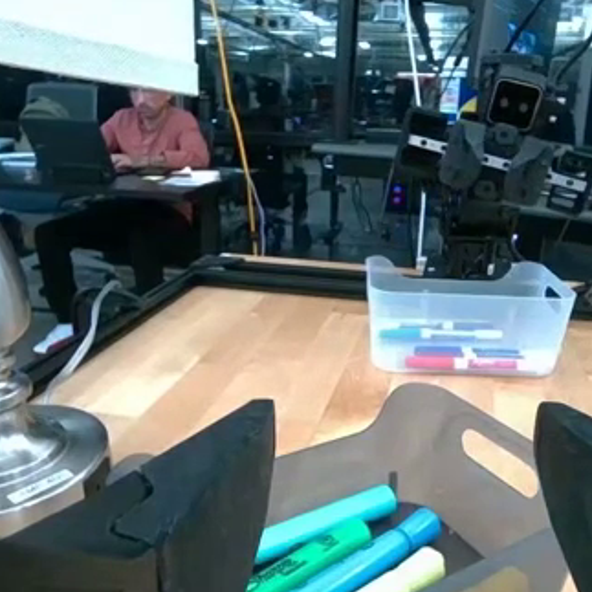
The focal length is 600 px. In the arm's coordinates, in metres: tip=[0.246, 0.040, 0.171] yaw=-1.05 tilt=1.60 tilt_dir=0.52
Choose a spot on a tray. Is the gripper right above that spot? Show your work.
Tray: at (448, 490)
Where the gripper would land: below the image
Gap right in the image ≈ 0.055 m
Gap up in the image ≈ 0.211 m
Image right, in the arm's axes = (cos(yaw), sin(yaw)) = (cos(-1.05), sin(-1.05)) = (0.498, -0.867)
Image up, in the arm's axes = (-sin(yaw), cos(yaw)) = (0.867, 0.498)
Move = gap right × image right + gap up × image up = 0.055 × (0.498, -0.867) + 0.211 × (0.867, 0.498) = (0.210, 0.057) m
Target = tip + move = (0.246, 0.040) + (0.210, 0.057) = (0.456, 0.097) m
Length of the move = √(0.210² + 0.057²) = 0.218 m
Lined up (within 0.02 m)? 0.218 ≥ 0.02, so no
